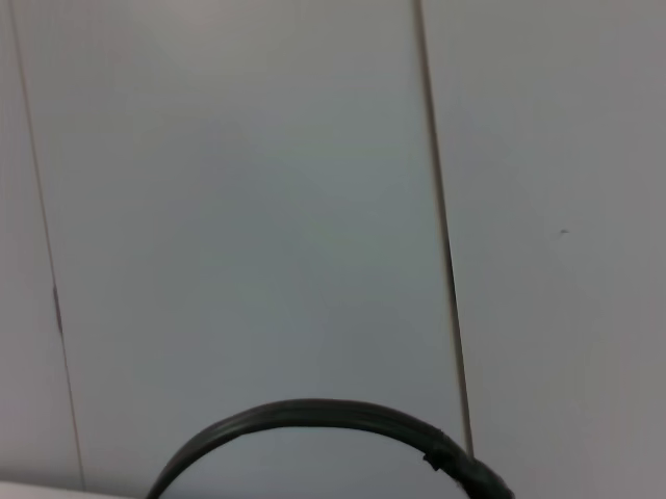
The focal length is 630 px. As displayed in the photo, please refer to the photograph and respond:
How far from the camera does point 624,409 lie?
0.408 m

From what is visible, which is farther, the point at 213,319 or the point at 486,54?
the point at 213,319

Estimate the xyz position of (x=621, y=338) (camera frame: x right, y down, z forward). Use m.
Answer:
(0.178, 0.055, 0.402)

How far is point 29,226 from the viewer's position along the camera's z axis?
61.1 centimetres

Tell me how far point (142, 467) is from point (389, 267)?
320mm

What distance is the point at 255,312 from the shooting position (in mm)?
517

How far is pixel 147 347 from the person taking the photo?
1.875ft

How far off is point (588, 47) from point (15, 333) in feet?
1.901

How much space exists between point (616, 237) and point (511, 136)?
0.091 meters

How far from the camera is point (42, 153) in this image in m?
0.590

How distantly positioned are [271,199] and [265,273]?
2.40 inches

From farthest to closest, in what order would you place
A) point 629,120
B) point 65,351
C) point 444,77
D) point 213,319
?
point 65,351
point 213,319
point 444,77
point 629,120

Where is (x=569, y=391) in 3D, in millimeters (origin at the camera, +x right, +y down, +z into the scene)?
(152, 93, 421)

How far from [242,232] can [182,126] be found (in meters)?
0.102

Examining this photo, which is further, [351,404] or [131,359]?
[131,359]

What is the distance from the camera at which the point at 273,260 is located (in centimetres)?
50.3

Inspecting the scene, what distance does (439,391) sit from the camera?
460 mm

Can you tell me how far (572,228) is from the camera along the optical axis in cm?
40.4

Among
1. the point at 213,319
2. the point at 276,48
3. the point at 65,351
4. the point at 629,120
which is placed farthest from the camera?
the point at 65,351

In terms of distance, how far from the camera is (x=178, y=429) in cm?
56.9

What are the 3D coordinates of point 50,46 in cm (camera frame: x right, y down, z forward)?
(-25.8, -18.3, 56.7)

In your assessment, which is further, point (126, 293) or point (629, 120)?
point (126, 293)

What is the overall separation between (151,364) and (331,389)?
0.590 ft
